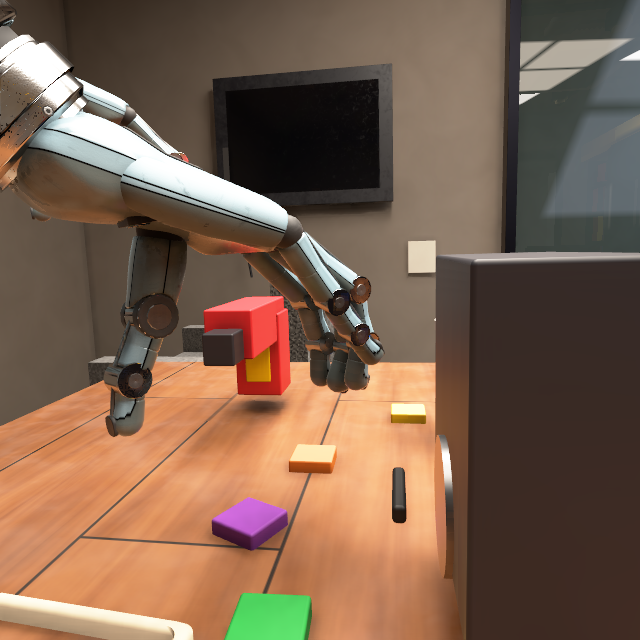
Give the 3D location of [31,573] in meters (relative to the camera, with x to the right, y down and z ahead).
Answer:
(-0.161, 0.142, 0.277)

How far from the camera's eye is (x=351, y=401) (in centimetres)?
57.8

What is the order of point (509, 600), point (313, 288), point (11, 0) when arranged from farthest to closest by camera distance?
1. point (11, 0)
2. point (313, 288)
3. point (509, 600)

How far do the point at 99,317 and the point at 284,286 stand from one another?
11.861ft

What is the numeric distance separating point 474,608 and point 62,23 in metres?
4.138

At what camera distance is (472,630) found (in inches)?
6.29

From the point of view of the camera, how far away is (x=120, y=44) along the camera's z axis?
3.277 meters

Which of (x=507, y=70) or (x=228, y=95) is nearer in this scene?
(x=507, y=70)

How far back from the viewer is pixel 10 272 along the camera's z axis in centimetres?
282.6

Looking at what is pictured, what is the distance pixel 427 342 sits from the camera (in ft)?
10.657

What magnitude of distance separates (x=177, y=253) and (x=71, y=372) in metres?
3.502

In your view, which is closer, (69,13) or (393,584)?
(393,584)

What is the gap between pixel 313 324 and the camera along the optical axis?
0.329m

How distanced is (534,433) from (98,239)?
3764mm

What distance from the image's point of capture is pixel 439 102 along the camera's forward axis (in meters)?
3.035

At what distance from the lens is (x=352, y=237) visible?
3226 millimetres

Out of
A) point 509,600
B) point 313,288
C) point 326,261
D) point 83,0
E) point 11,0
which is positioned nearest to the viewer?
point 509,600

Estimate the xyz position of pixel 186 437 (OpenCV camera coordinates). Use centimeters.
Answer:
(-12.9, 11.3, 47.9)

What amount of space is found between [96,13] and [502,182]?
9.375 ft

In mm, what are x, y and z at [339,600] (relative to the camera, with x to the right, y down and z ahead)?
(10, 141, 249)

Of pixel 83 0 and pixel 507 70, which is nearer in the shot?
pixel 507 70

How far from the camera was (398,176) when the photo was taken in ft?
10.273

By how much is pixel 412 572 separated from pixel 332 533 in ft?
0.190
